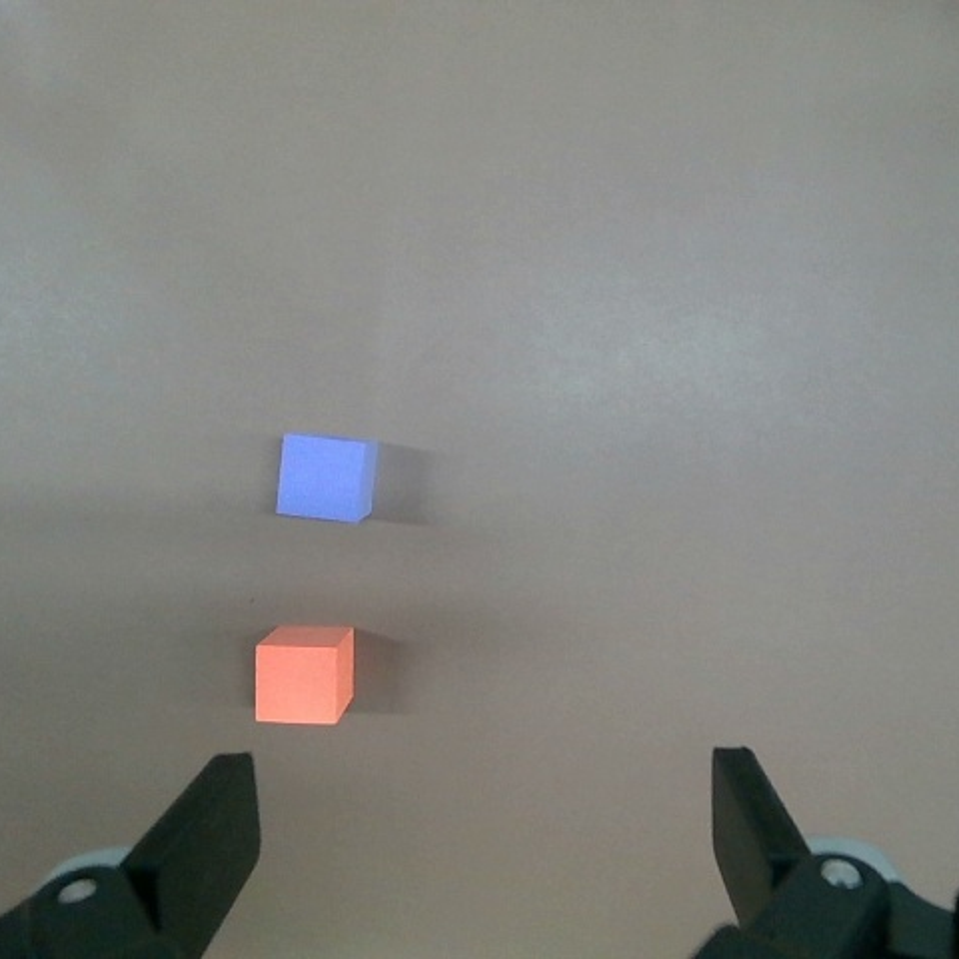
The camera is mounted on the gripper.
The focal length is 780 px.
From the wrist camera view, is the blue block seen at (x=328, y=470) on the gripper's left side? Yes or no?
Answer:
yes
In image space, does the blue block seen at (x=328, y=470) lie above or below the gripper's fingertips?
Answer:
above
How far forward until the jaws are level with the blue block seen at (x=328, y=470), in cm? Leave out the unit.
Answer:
41
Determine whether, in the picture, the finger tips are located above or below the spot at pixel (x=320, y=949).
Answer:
above
